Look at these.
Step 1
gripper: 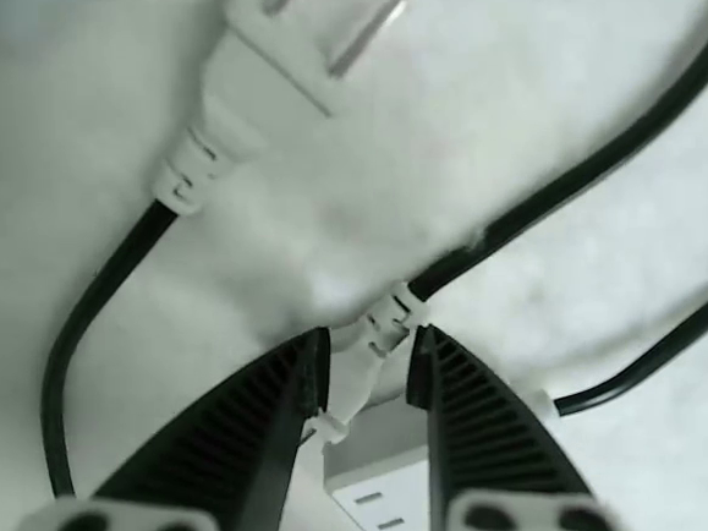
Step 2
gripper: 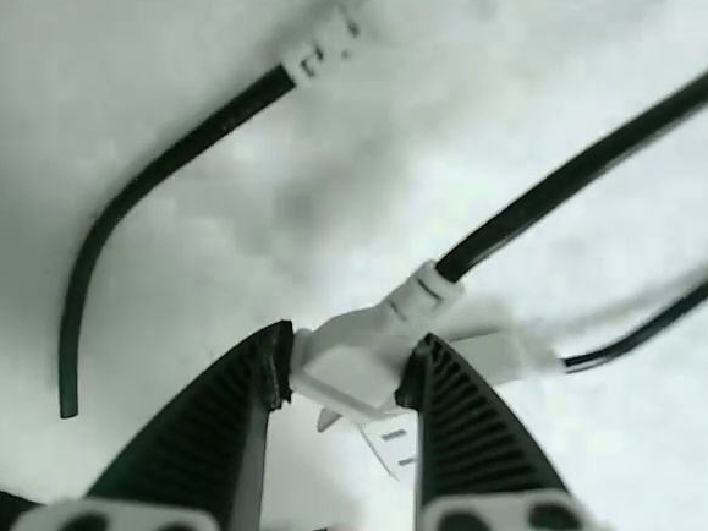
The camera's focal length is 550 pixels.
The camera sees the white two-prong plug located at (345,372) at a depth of 118 millimetres.
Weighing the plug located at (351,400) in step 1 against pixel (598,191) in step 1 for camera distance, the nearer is pixel (598,191) in step 1.
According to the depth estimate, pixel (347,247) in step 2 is 142 millimetres from the camera.
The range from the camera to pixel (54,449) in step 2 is 192 millimetres.
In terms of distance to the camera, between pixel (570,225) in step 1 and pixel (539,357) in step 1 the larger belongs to pixel (539,357) in step 1.
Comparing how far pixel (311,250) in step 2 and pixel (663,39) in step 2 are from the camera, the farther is pixel (311,250) in step 2.
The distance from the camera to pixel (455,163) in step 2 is 127 millimetres.
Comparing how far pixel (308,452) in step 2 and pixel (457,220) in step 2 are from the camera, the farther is pixel (308,452) in step 2.
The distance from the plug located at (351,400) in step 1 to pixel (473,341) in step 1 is 30 millimetres.
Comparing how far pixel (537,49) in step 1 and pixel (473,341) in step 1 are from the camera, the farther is pixel (473,341) in step 1.
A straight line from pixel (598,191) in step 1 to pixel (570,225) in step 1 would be 8 millimetres long.
